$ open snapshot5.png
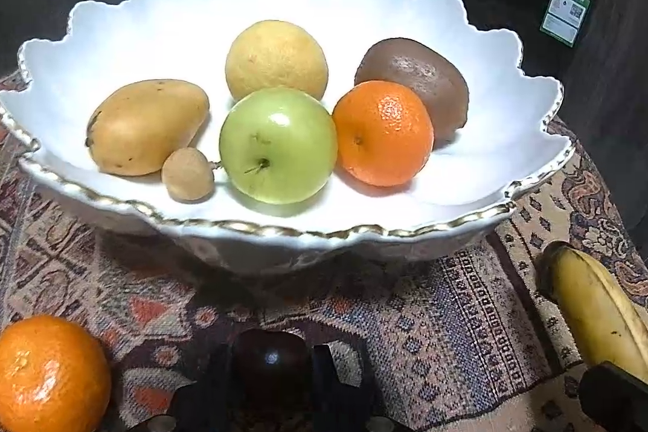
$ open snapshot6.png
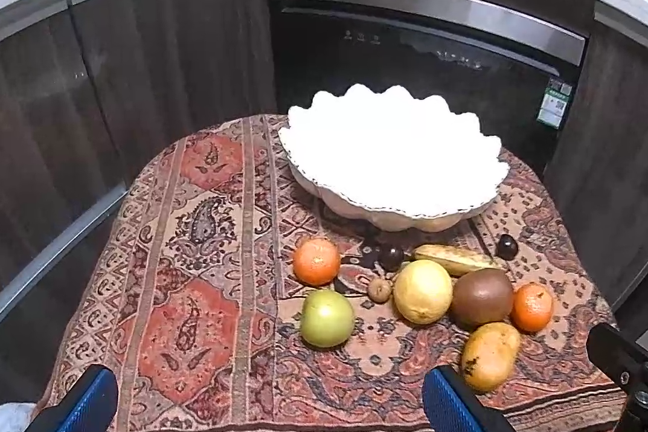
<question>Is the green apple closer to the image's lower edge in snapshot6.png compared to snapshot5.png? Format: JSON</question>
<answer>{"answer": "yes"}</answer>
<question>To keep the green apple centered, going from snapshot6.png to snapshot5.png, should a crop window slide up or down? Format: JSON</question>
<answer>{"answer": "up"}</answer>
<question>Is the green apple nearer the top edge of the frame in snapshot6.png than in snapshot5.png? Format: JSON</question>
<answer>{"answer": "no"}</answer>
